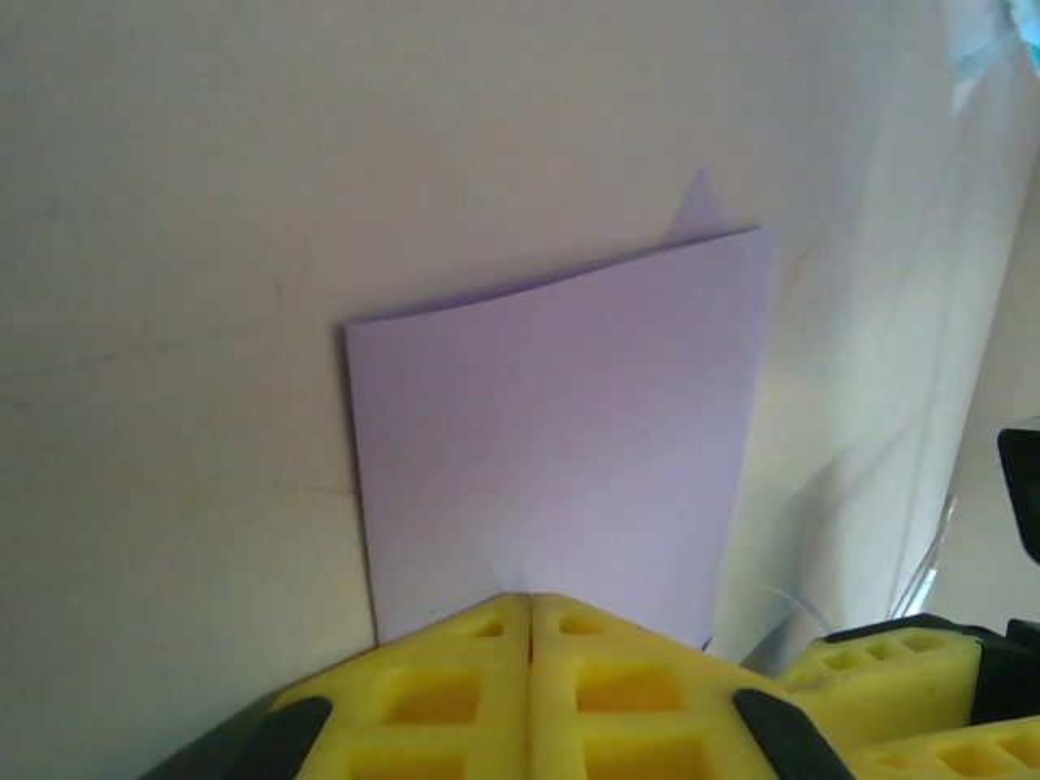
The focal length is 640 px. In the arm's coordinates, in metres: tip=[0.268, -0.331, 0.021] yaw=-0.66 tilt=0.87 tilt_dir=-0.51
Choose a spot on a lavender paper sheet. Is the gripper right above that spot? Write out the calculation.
Lavender paper sheet: pixel (553, 441)
Going straight down, the gripper lands at: (510, 615)
Gap right in the image ~ 0.009 m
Gap up in the image ~ 0.026 m
Image right, in the arm's axes = (cos(yaw), sin(yaw)) = (cos(-0.66), sin(-0.66)) = (0.790, -0.613)
Image up, in the arm's axes = (-sin(yaw), cos(yaw)) = (0.613, 0.790)
Move = gap right * image right + gap up * image up = 0.009 * (0.790, -0.613) + 0.026 * (0.613, 0.790) = (0.023, 0.015) m
New position = tip + move = (0.268, -0.331) + (0.023, 0.015) = (0.291, -0.316) m
Length of the move = sqrt(0.023**2 + 0.015**2) = 0.027 m
Lined up (within 0.02 m)? 0.027 >= 0.02, so no
